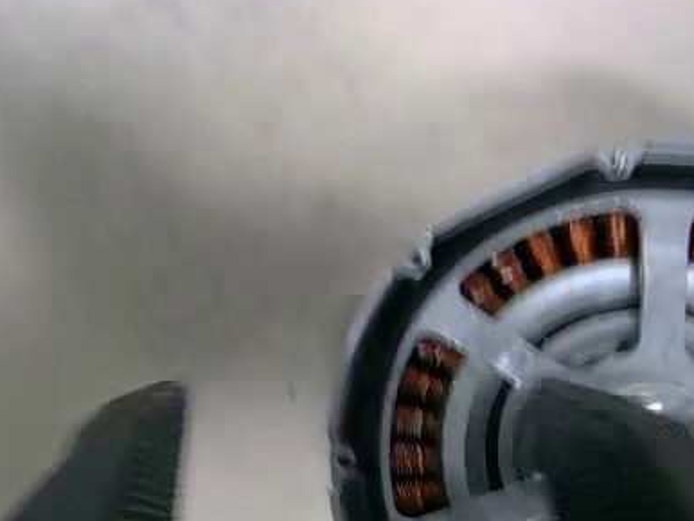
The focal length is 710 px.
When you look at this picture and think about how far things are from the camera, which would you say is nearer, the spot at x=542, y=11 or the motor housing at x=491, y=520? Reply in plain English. The spot at x=542, y=11 and the motor housing at x=491, y=520 differ in depth, and the closer of them is the motor housing at x=491, y=520.
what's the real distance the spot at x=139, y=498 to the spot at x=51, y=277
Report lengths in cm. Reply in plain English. The real-world distance between the spot at x=139, y=498 and the spot at x=51, y=277 is approximately 9.4 cm.
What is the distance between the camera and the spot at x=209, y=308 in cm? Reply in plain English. Relative to the camera, the spot at x=209, y=308 sits at a depth of 14.5 cm.
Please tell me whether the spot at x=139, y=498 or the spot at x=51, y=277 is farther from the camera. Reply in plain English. Of the two, the spot at x=139, y=498 and the spot at x=51, y=277, the farther is the spot at x=51, y=277.
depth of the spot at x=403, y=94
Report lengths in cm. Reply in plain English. The depth at the spot at x=403, y=94 is 14.9 cm.
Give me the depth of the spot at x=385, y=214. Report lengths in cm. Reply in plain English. The distance between the lens and the spot at x=385, y=214 is 14.5 cm.
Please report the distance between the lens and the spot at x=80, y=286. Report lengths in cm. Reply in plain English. The distance from the camera to the spot at x=80, y=286 is 15.0 cm.
